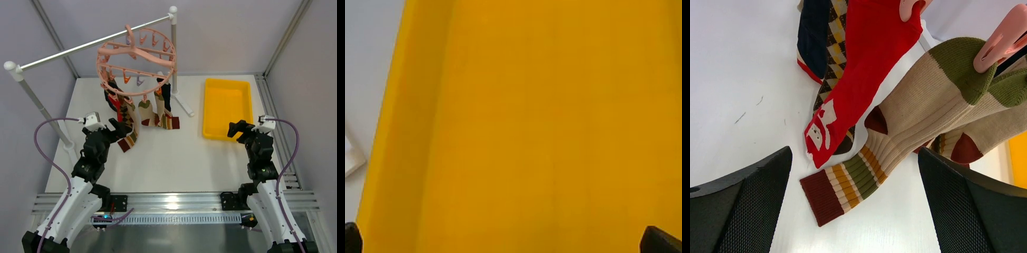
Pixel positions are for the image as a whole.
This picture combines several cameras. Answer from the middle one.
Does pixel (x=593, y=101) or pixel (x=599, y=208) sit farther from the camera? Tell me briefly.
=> Pixel (x=593, y=101) is the farther one.
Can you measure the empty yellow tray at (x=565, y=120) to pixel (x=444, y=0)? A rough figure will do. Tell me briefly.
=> Roughly 19 centimeters.
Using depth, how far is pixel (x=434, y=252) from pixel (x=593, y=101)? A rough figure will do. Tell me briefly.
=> Close to 17 centimeters.
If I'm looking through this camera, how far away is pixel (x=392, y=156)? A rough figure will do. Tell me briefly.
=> Its depth is about 34 centimeters.
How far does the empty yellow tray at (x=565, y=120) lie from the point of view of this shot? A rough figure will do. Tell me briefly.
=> Maybe 37 centimeters.
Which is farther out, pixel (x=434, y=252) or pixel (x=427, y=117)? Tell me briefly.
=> pixel (x=427, y=117)
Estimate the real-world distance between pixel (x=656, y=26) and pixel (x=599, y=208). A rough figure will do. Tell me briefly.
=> ~17 centimeters
